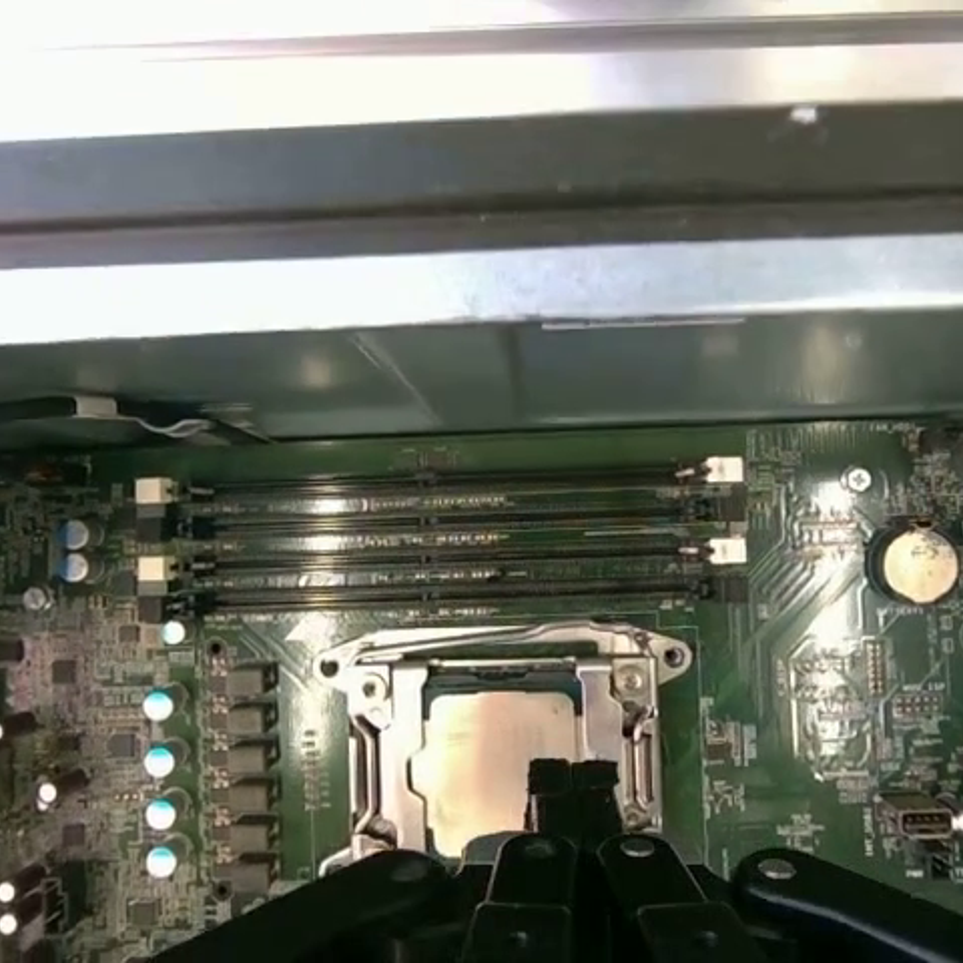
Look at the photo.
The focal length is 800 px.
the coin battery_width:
2.4cm.
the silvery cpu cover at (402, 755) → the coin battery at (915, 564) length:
14.6cm.
